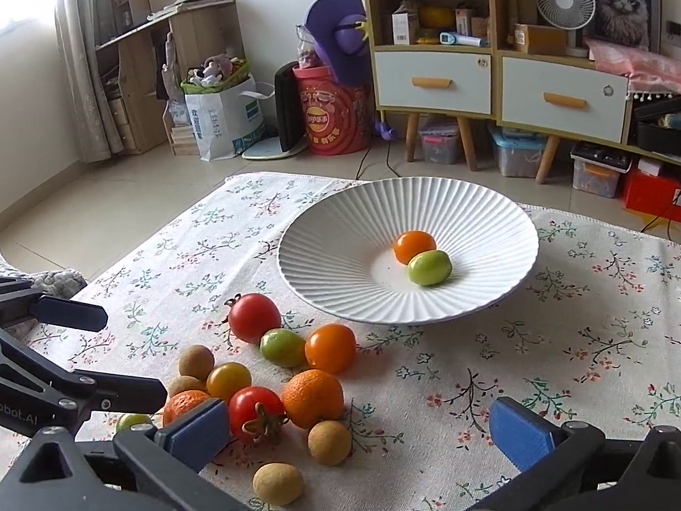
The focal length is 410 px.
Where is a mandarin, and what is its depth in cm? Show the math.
Position in the image: (312, 398)
Endpoints: (284, 408), (341, 387)
Size in the image = √((341 − 284)² + (408 − 387)²) = 61 px
Physical size ≈ 3.6 cm
Depth = focal length × physical size / size in the image = 410 × 3.6 / 61 = 24.2 cm
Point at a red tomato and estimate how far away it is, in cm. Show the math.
Position in the image: (254, 316)
Endpoints: (230, 332), (273, 301)
Size in the image = √((273 − 230)² + (332 − 301)²) = 53 px
Physical size ≈ 4.0 cm
Depth = focal length × physical size / size in the image = 410 × 4.0 / 53 = 30.9 cm
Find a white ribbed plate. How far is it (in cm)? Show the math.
Position in the image: (341, 257)
Endpoints: (277, 254), (538, 248)
Size in the image = √((538 − 277)² + (254 − 248)²) = 261 px
Physical size ≈ 20.3 cm
Depth = focal length × physical size / size in the image = 410 × 20.3 / 261 = 31.9 cm
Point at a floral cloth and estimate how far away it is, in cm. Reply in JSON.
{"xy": [638, 345], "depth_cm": 26.0}
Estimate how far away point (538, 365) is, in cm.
26.2
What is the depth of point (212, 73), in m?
1.364
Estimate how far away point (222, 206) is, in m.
0.501
